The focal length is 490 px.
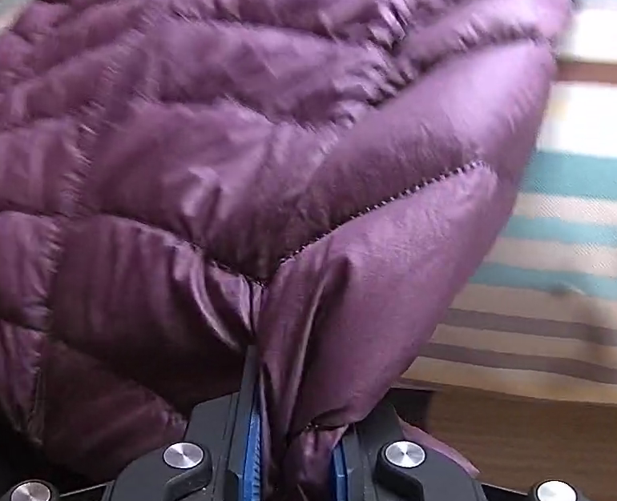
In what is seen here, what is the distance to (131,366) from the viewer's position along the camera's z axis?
0.546ft

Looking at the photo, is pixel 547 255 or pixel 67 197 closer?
pixel 547 255

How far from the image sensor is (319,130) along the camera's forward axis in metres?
0.17

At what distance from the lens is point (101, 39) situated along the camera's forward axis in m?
0.27

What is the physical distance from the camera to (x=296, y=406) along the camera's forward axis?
100mm

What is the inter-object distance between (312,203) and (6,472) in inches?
9.73

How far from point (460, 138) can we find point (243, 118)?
0.281ft

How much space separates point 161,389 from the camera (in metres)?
0.16

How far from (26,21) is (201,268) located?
356 mm

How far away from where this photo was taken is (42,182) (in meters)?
0.22

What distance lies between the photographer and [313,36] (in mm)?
198

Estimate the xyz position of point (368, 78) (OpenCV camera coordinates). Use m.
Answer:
(0.022, -0.063, 0.172)

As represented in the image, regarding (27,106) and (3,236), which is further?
(27,106)

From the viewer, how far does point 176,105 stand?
20.2 centimetres

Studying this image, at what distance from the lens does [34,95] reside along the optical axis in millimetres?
263

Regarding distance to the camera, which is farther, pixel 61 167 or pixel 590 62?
pixel 61 167

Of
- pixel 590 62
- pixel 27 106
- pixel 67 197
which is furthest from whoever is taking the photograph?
pixel 27 106

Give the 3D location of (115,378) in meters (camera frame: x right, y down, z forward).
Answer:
(-0.071, 0.048, 0.170)

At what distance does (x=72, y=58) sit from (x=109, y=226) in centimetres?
16.1

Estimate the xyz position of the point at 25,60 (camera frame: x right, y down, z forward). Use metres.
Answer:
(-0.215, -0.144, 0.311)

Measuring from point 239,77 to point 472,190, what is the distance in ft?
0.38

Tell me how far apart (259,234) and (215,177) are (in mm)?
30

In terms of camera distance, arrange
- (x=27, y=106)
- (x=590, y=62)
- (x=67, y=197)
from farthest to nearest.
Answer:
(x=27, y=106), (x=67, y=197), (x=590, y=62)
